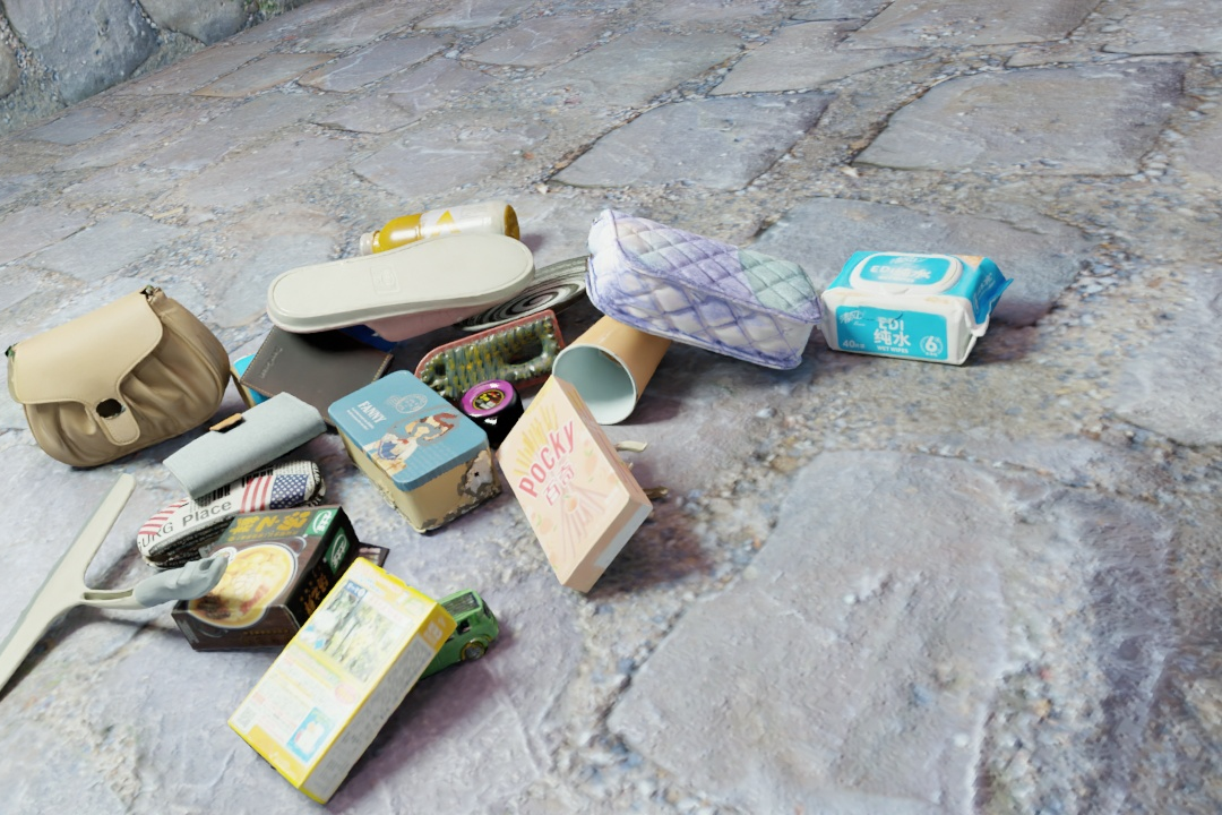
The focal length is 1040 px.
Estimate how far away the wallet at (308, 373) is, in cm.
100.5
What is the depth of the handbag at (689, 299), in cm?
89.1
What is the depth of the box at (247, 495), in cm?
88.5
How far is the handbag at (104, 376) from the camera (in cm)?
102.2
